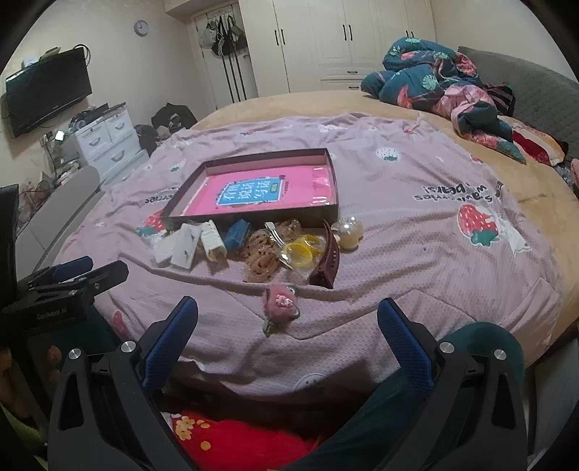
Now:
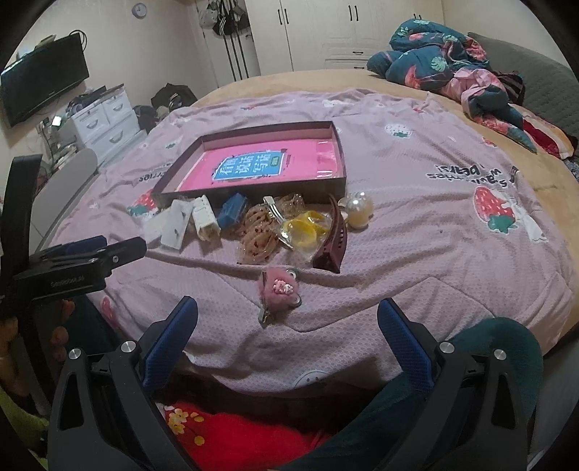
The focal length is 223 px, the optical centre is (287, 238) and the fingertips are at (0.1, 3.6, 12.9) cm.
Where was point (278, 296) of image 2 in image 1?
[280, 309]
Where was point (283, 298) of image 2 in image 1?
[284, 311]
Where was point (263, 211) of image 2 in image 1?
[265, 236]
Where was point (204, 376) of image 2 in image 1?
[211, 384]
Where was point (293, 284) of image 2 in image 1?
[292, 298]
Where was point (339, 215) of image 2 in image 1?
[332, 238]
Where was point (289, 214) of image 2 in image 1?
[288, 238]
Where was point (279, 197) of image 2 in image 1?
[279, 222]
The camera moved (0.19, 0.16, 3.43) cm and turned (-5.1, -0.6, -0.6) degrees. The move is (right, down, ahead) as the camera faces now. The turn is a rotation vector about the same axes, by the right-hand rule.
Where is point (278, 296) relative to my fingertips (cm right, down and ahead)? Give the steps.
In image 1: (280, 309)
Lens distortion: small
Without the rotation = (280, 309) rotated by (5.1, 0.6, 0.6) degrees = (282, 288)
Disparity in y = 288 - 296 = -8 px, too small to triangulate
Depth by eye ~ 18.4 cm
Right of the camera ~ -0.7 cm
Down from the camera ~ 5.0 cm
Offset = (right, down, depth) - fingertips = (-0.7, 5.0, 18.4) - (0.1, 3.6, 12.9) = (-0.8, 1.4, 5.5) cm
If I closed now, would that point be between the fingertips? no
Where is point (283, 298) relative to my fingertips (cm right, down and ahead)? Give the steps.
In image 1: (284, 311)
Lens distortion: small
Without the rotation = (284, 311) rotated by (5.1, 0.6, 0.6) degrees = (286, 290)
Disparity in y = 290 - 298 = -8 px, too small to triangulate
Depth by eye ~ 18.6 cm
Right of the camera ~ -0.4 cm
Down from the camera ~ 5.2 cm
Offset = (right, down, depth) - fingertips = (-0.4, 5.2, 18.6) - (0.1, 3.6, 12.9) = (-0.5, 1.6, 5.7) cm
If I closed now, would that point be between the fingertips? no
